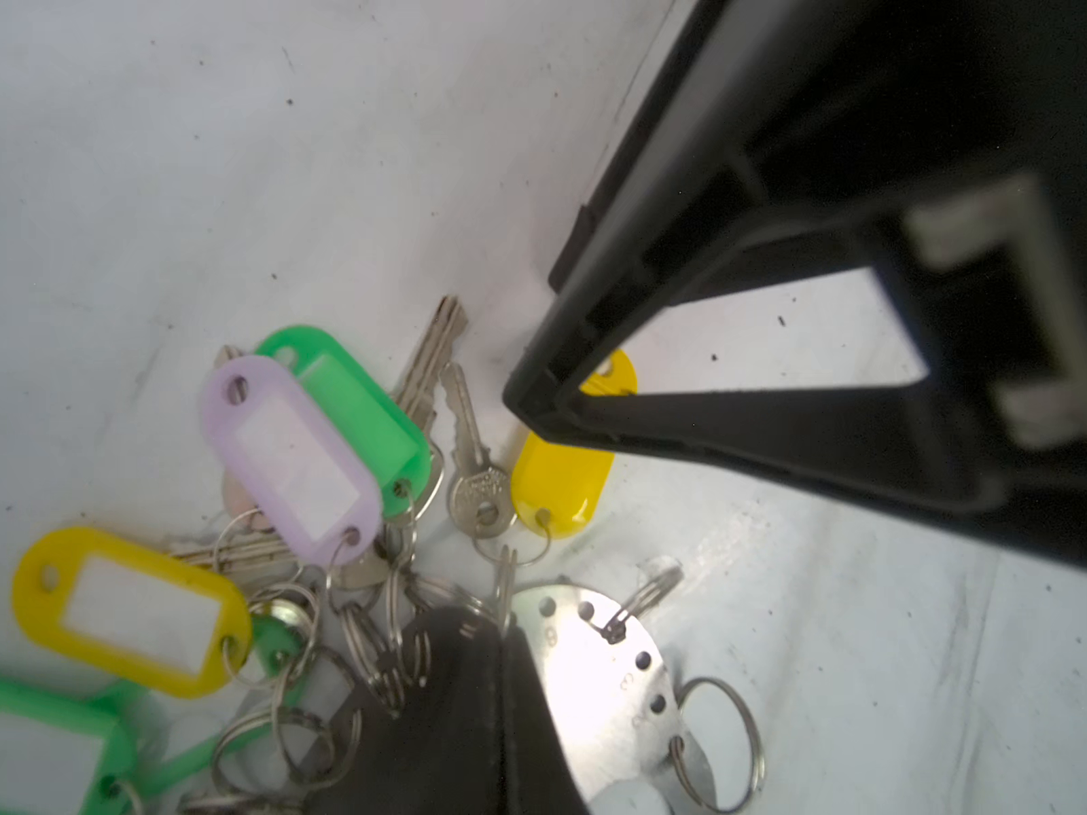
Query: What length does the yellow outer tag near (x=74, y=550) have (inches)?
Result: Somewhere around 1.8 inches.
